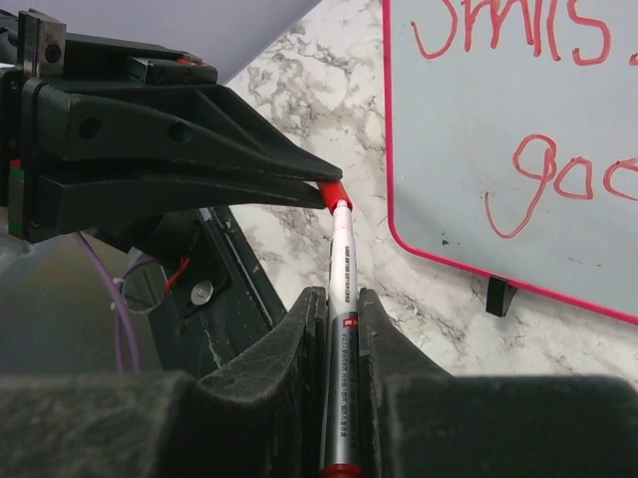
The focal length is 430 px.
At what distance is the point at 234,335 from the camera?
0.45 metres

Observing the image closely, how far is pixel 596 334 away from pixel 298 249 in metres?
0.28

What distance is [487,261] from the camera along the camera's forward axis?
31.1 centimetres

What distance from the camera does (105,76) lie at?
0.18 meters

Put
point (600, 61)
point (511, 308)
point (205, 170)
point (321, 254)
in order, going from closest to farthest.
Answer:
point (205, 170)
point (600, 61)
point (511, 308)
point (321, 254)

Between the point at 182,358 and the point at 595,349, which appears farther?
the point at 182,358

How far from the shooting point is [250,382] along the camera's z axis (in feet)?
0.25

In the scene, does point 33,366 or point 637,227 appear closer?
point 637,227

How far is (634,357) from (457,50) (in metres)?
0.23

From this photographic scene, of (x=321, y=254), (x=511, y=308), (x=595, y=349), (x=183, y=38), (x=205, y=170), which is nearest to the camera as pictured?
(x=205, y=170)

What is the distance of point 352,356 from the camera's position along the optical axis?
11.4 centimetres

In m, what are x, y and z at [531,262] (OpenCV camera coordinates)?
(0.148, 0.016, 0.287)

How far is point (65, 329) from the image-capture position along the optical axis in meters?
0.59

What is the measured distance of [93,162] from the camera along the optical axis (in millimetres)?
168

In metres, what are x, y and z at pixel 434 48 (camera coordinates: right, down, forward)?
(0.075, -0.123, 0.273)

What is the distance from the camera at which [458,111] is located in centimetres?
27.9

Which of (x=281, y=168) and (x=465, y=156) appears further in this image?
(x=465, y=156)

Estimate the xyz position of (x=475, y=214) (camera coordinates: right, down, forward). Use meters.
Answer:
(0.113, -0.018, 0.303)

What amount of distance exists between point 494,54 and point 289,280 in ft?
0.93

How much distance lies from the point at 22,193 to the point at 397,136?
236 millimetres

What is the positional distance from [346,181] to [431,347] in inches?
8.03

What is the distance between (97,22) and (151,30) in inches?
2.63

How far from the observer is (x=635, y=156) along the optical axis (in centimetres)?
21.9
